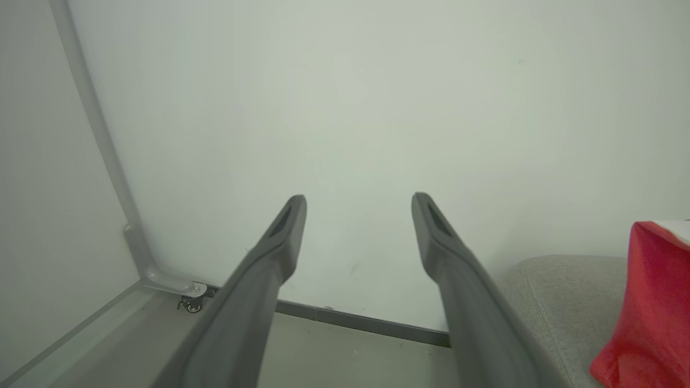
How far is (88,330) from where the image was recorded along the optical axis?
59.6 cm

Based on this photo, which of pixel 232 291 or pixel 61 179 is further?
pixel 61 179

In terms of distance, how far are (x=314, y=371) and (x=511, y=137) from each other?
1.938ft

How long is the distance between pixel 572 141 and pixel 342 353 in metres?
0.599

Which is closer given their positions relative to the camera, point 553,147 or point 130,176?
point 553,147

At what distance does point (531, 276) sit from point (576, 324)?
0.092 m

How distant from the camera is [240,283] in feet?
0.230

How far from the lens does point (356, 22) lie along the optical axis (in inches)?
15.11

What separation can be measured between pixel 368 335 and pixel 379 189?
0.388 meters

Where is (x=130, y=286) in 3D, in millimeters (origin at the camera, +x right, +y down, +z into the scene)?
(-571, 252, 691)

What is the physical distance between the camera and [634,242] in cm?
21.9

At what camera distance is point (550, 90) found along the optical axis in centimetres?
35.1

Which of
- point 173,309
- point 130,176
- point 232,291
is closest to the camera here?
point 232,291

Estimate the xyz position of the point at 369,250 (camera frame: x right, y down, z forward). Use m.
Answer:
(0.052, 0.122, 0.553)

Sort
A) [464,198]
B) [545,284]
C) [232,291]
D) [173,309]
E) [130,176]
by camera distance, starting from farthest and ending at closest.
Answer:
1. [173,309]
2. [130,176]
3. [464,198]
4. [545,284]
5. [232,291]

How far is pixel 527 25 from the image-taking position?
329 millimetres

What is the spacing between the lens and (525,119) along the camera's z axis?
1.229 feet

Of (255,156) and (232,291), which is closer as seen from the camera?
(232,291)

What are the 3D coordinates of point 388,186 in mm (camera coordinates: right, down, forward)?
(80, -9, 481)

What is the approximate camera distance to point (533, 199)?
418 millimetres

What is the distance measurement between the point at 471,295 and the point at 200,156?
61.6 centimetres

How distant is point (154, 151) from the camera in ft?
1.960

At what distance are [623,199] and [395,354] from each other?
51.6cm
